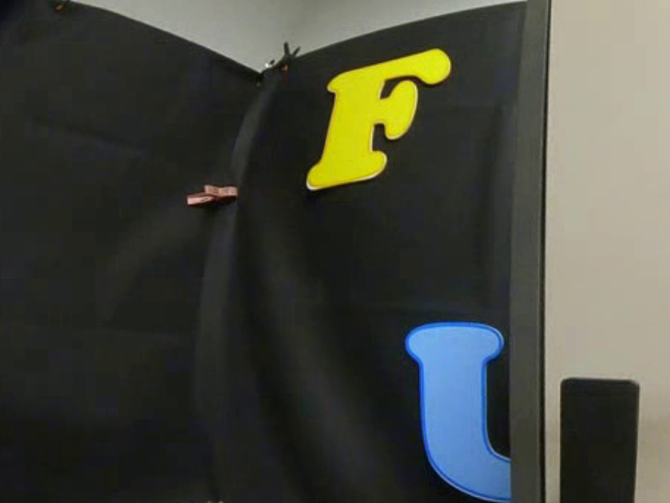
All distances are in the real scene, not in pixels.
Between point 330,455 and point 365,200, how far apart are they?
1.672 ft

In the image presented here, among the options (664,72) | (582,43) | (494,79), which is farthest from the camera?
(494,79)

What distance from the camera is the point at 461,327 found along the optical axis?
67.2 cm

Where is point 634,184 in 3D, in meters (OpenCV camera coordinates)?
(0.125, -0.039, 0.174)

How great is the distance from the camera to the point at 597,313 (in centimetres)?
17.1

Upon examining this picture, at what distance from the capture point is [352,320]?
2.621ft

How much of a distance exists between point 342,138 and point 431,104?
0.631ft

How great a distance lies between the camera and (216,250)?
102.5 centimetres

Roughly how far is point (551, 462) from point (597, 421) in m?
0.03

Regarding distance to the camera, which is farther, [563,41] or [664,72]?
[563,41]

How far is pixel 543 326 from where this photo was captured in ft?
0.61

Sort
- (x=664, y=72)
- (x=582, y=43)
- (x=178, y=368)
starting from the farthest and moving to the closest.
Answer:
(x=178, y=368) → (x=582, y=43) → (x=664, y=72)

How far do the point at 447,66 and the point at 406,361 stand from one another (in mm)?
627

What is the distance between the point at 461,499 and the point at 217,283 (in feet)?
2.23

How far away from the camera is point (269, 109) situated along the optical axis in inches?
44.21

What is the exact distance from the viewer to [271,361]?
2.898 ft

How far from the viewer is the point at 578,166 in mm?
196

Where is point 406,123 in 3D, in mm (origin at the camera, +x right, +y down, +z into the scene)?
(113, -269, 854)

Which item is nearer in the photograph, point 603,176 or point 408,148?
point 603,176

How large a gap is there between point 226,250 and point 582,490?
937 mm

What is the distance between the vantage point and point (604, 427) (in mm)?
152

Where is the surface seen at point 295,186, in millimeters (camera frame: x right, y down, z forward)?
(-89, -148, 968)
